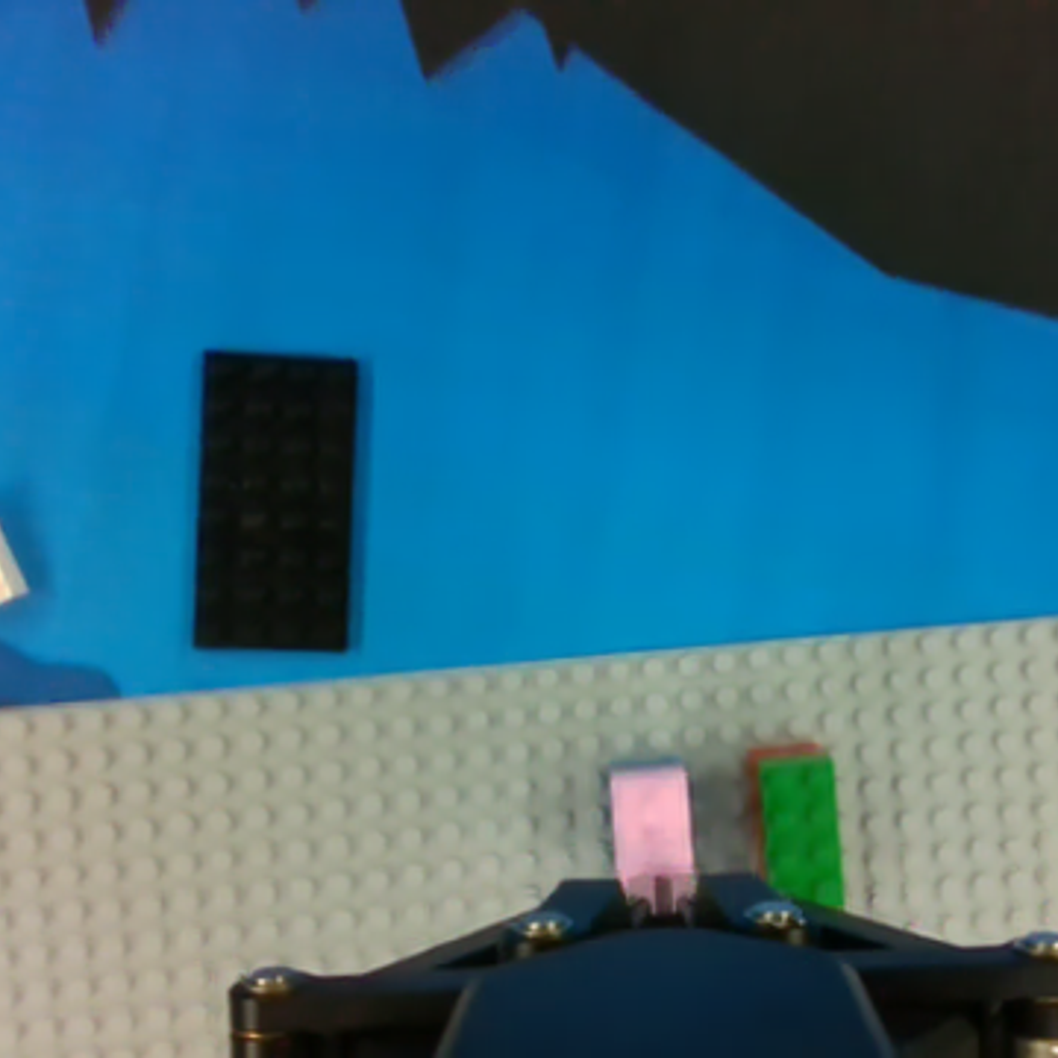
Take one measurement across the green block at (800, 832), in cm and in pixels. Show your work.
Real span ≈ 1.7 cm
Edge pixels: (762, 836), (838, 830)
Span in pixels = √((838 - 762)² + (836 - 830)²) = 76 px
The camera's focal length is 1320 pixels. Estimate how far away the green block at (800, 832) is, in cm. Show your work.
Distance from the camera = focal length × real span / span in pixels = 1320 × 1.7 / 76 = 29.5 cm
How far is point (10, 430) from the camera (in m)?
0.290
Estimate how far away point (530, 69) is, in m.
0.296
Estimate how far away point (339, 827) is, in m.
0.297
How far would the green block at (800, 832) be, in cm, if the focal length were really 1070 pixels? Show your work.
Distance from the camera = focal length × real span / span in pixels = 1070 × 1.7 / 76 = 23.9 cm
